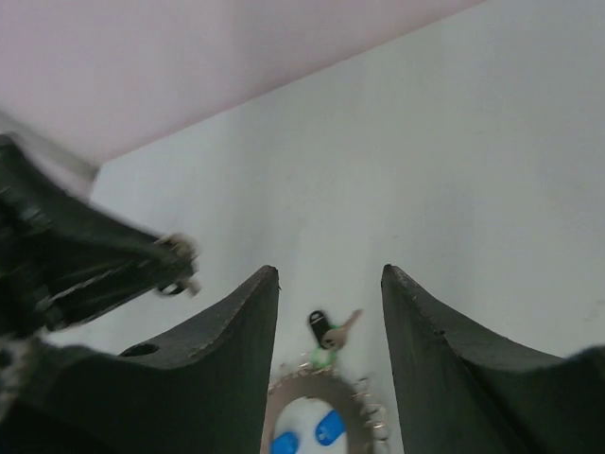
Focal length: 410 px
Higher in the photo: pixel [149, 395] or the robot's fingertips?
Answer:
The robot's fingertips.
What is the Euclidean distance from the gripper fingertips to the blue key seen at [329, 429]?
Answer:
~29.7 centimeters.
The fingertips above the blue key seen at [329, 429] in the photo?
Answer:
Yes.
